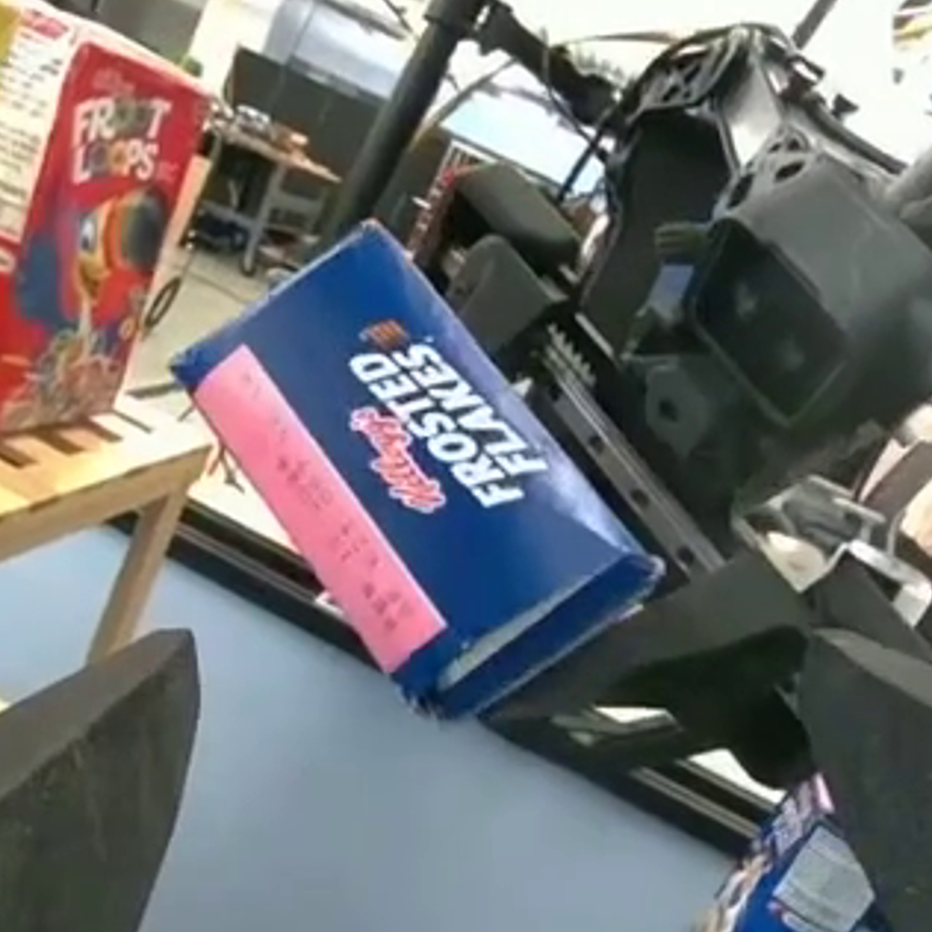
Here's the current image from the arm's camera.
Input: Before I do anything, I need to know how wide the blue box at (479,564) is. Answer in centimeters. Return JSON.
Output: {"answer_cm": 4.0}
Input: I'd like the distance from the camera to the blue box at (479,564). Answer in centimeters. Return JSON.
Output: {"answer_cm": 13.5}
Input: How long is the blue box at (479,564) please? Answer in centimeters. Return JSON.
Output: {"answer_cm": 7.0}
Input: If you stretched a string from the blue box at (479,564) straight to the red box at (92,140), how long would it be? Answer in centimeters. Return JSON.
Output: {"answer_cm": 20.8}
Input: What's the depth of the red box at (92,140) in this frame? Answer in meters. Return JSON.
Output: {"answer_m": 0.275}
